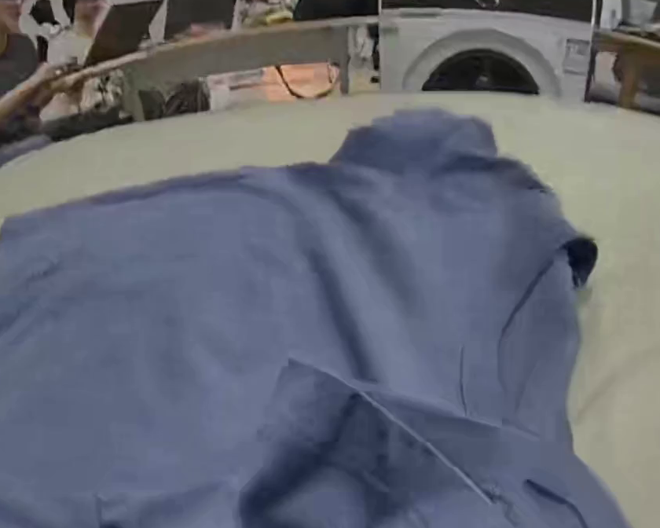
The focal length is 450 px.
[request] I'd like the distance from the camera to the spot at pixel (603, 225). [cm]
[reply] 32.9 centimetres
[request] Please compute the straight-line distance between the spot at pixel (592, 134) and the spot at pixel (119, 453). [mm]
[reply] 701 millimetres
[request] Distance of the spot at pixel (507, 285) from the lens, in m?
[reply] 0.227 metres
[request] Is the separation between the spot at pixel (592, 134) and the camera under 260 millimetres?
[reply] No
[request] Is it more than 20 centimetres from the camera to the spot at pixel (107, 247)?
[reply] Yes
